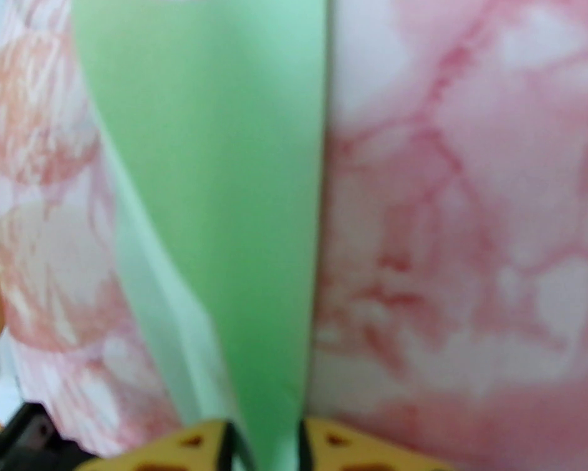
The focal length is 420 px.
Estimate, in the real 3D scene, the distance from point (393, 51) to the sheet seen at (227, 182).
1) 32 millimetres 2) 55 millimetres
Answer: 2
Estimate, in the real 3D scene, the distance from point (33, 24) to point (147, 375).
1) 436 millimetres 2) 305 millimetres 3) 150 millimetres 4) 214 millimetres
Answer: 2
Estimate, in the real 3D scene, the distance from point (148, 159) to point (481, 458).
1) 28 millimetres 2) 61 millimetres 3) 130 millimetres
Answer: 3
